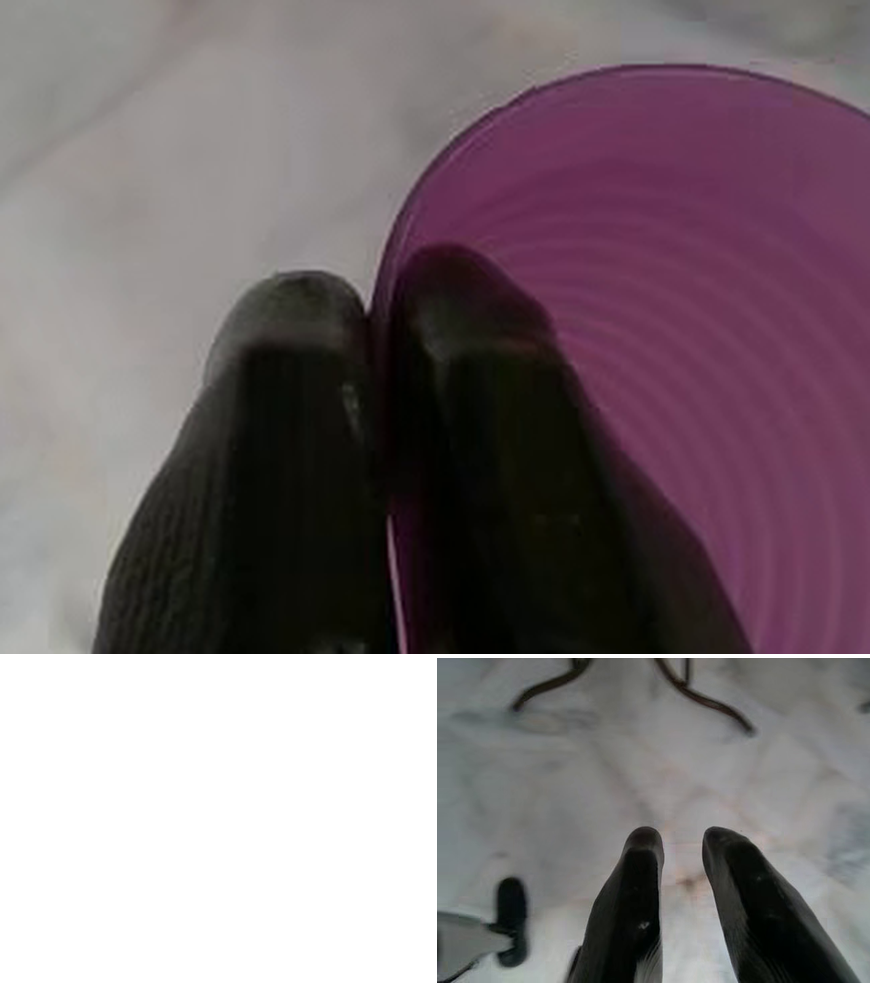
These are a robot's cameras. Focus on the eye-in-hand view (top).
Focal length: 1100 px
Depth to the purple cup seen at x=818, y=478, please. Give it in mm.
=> 132 millimetres
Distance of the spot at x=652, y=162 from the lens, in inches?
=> 5 inches
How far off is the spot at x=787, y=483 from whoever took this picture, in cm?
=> 13 centimetres
